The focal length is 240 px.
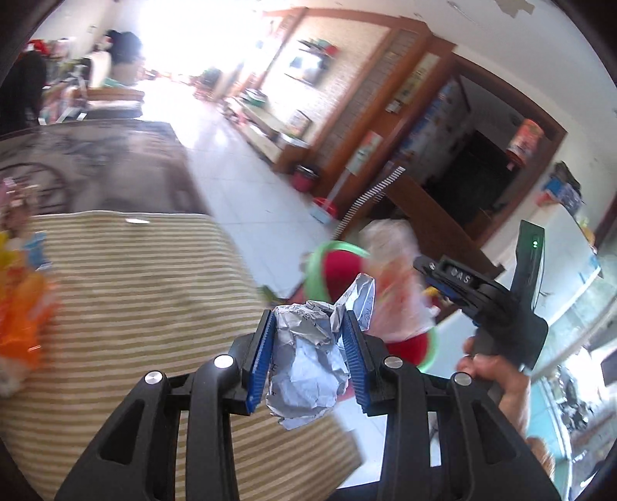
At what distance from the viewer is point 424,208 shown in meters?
0.56

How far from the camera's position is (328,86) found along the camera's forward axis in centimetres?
243.7

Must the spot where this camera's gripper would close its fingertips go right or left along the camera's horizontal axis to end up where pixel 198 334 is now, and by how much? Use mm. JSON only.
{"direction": "left", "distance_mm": 113}

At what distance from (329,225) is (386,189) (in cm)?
175.1

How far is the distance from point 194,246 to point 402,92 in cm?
248.8

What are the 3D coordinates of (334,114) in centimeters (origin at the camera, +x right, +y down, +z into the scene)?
(30.4, -167.8, 239.2)

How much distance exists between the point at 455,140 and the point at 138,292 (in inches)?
158.11

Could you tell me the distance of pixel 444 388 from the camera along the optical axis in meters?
0.07

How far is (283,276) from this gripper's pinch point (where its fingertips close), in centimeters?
137.8

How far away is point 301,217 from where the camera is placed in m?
2.17

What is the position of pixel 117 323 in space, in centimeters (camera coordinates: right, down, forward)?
(-18.9, 6.3, 17.6)

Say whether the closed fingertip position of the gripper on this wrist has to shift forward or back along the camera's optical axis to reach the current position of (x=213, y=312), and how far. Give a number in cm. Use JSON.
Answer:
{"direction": "forward", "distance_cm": 12.0}

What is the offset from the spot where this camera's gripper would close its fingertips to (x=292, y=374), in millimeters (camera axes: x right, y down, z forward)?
(-7, 17, -29)

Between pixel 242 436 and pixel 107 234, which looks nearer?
pixel 242 436

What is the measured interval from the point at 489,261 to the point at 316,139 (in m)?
2.63

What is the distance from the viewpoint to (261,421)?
0.626ft

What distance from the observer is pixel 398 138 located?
2.05 meters

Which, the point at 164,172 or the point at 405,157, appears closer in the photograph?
the point at 164,172

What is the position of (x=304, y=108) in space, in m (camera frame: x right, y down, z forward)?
(-0.050, -2.050, 2.780)

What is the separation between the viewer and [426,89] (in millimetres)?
1640

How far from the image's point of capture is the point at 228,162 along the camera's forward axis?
7.391 ft

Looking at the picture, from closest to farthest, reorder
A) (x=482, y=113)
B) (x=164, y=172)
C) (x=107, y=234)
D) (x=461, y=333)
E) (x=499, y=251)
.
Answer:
(x=107, y=234) < (x=164, y=172) < (x=461, y=333) < (x=499, y=251) < (x=482, y=113)

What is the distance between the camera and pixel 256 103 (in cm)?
321.6

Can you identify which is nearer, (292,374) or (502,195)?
(292,374)

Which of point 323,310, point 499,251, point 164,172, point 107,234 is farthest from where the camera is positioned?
point 499,251

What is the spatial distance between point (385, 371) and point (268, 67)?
4.59 meters

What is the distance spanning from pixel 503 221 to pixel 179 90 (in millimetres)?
5506
